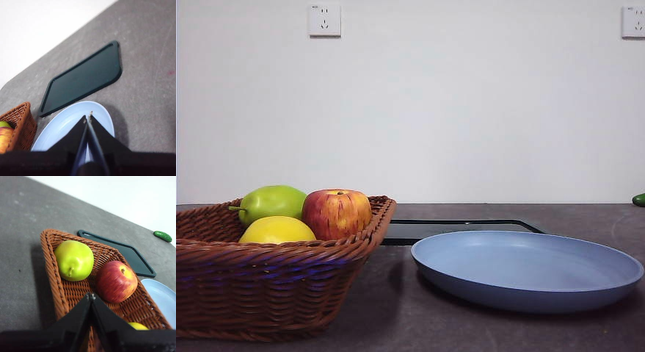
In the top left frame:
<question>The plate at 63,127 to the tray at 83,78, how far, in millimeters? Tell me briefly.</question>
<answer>Straight line: 142 mm.</answer>
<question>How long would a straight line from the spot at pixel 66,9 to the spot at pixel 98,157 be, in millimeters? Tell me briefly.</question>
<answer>About 746 mm apart.</answer>
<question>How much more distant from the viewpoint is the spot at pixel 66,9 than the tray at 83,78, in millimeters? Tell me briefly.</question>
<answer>Around 296 mm, I think.</answer>
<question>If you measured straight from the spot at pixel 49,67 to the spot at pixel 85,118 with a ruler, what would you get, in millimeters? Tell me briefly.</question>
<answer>roughly 599 mm</answer>
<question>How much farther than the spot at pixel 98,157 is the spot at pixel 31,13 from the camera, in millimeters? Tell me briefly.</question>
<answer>The spot at pixel 31,13 sits 658 mm further back.</answer>
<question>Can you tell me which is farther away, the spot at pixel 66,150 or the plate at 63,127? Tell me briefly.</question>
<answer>The plate at 63,127, it's more distant.</answer>
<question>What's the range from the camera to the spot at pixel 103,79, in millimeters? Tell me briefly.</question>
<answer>The depth is 366 mm.</answer>
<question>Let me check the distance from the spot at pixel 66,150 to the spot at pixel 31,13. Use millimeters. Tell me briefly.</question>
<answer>Just about 795 mm.</answer>
